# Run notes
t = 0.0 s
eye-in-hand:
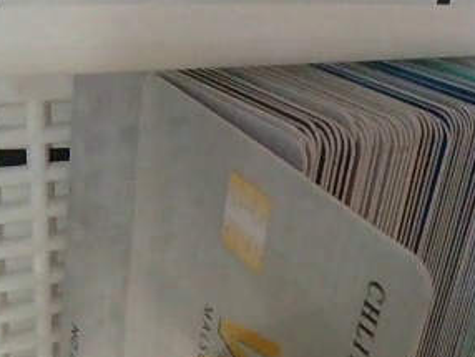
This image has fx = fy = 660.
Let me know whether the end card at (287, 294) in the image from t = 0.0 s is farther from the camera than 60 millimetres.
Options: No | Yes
Yes
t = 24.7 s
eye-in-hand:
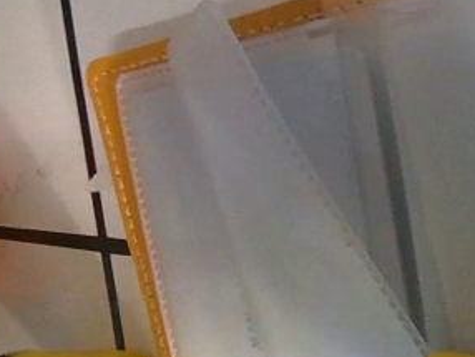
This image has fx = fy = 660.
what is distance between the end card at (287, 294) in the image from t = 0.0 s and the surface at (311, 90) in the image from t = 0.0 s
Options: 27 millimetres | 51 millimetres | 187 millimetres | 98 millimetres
27 millimetres
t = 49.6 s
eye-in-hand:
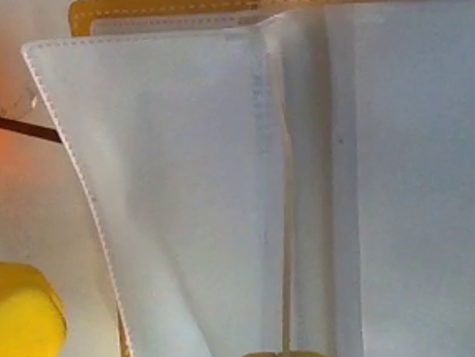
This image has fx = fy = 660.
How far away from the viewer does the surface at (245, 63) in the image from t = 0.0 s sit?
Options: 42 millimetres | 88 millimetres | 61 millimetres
88 millimetres
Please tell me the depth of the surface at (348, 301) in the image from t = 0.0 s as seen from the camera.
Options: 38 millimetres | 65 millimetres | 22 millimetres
65 millimetres
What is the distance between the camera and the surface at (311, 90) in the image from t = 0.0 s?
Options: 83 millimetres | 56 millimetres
83 millimetres
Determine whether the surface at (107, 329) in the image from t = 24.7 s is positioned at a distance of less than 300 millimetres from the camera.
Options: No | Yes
Yes
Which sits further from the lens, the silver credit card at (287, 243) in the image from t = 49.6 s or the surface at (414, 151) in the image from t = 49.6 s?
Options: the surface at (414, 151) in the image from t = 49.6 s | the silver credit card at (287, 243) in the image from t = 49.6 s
the silver credit card at (287, 243) in the image from t = 49.6 s
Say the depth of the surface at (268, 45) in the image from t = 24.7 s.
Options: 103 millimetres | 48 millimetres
103 millimetres
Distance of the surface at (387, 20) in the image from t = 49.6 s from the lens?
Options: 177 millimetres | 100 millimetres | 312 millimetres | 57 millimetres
100 millimetres
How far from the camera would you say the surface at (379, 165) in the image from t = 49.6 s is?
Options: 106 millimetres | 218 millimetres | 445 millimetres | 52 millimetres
106 millimetres
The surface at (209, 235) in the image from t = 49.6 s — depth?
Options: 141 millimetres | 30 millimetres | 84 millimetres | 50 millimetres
141 millimetres
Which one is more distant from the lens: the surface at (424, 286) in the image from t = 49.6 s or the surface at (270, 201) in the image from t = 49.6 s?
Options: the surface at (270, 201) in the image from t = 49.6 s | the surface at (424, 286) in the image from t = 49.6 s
the surface at (270, 201) in the image from t = 49.6 s
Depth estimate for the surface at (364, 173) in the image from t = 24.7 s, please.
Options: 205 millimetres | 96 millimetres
96 millimetres
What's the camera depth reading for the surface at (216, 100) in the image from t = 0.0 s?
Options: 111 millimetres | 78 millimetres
78 millimetres
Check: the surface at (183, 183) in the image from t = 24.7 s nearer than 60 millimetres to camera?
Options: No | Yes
No
